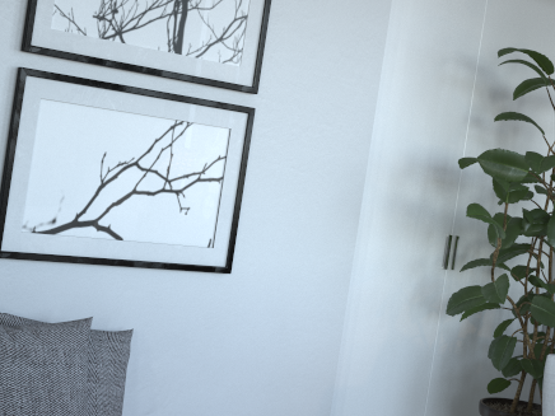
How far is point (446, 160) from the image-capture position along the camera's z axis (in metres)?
4.20

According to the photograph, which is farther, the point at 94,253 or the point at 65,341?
the point at 94,253

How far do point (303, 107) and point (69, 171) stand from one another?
0.86 metres

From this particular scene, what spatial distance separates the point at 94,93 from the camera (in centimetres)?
316

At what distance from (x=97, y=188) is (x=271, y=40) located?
2.48 ft

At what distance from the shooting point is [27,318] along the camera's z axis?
3.09 metres

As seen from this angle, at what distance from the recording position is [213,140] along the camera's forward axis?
3.42 metres

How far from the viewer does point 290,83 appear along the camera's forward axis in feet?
11.8

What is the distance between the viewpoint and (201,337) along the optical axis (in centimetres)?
351

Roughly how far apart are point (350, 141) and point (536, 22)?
43.5 inches

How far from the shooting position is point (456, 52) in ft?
13.6

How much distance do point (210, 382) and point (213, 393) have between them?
40 mm

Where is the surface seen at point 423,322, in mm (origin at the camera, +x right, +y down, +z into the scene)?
(541, 424, 4229)

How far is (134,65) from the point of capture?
3223 millimetres

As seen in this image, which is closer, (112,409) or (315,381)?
(112,409)

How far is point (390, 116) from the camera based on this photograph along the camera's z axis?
13.1 ft

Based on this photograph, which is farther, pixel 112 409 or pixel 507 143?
pixel 507 143

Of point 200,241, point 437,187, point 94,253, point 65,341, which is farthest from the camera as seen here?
point 437,187

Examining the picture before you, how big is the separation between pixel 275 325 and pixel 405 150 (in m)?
0.84

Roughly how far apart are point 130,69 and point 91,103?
0.16 metres

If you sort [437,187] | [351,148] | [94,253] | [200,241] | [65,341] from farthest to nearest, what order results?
1. [437,187]
2. [351,148]
3. [200,241]
4. [94,253]
5. [65,341]

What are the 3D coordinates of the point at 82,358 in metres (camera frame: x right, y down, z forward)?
(-0.52, 0.40, 2.98)

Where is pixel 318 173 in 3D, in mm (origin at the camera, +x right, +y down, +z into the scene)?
(135, -114, 3709)
